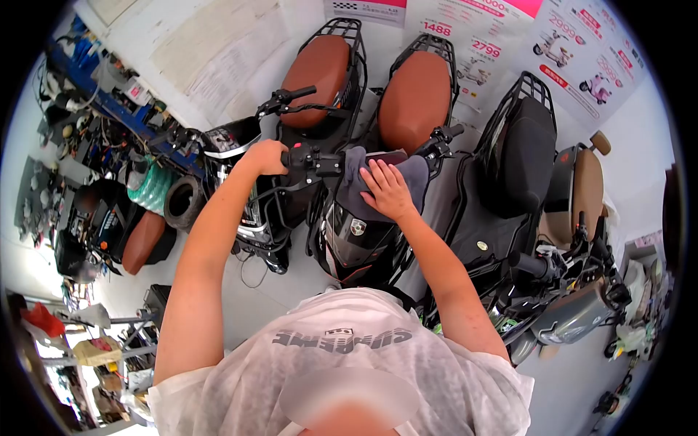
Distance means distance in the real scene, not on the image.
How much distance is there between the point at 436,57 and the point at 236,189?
1311 millimetres

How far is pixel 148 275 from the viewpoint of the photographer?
1.433 m

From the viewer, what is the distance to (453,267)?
1.279 feet

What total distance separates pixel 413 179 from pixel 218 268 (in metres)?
0.479

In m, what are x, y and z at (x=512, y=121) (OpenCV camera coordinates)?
(0.911, -0.525, 0.829)

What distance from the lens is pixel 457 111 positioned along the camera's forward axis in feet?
5.307

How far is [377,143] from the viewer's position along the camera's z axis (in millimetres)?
1346

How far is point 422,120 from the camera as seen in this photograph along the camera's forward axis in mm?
926

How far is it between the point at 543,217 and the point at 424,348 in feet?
5.217

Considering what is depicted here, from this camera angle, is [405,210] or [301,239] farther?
[301,239]

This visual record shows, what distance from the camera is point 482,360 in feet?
0.653

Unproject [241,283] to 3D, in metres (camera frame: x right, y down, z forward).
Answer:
(-0.790, 0.506, 1.621)

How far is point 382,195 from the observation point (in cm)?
52.7

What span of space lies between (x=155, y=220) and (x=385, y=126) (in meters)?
1.875

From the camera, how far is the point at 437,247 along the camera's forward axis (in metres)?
0.437

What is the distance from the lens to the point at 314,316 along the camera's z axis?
361 mm

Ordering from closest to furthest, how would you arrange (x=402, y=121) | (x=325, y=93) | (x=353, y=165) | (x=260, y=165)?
(x=260, y=165)
(x=353, y=165)
(x=402, y=121)
(x=325, y=93)

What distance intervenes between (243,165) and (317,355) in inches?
15.26

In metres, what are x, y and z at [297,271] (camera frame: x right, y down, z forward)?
(-0.308, 0.374, 1.588)

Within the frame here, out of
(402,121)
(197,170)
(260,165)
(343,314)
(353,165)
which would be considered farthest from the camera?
(197,170)

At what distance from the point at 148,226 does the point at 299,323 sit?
1.877 metres

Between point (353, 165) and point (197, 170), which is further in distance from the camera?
point (197, 170)

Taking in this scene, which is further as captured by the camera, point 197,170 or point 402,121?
point 197,170
